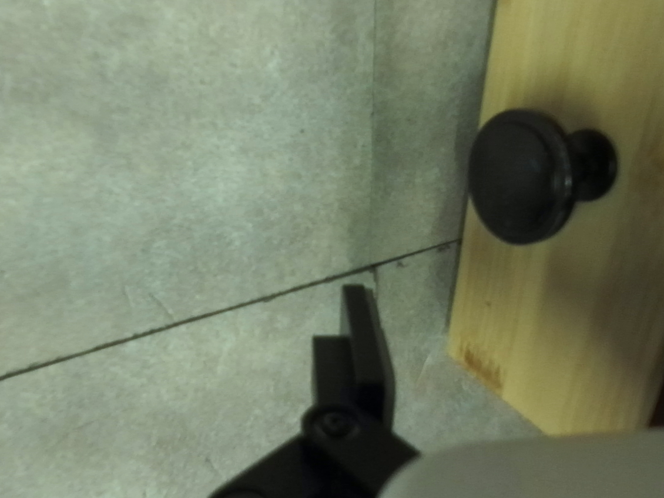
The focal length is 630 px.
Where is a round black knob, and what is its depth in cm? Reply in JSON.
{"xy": [541, 168], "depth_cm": 13.3}
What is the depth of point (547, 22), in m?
0.153
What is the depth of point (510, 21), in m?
0.162
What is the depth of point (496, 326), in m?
0.191
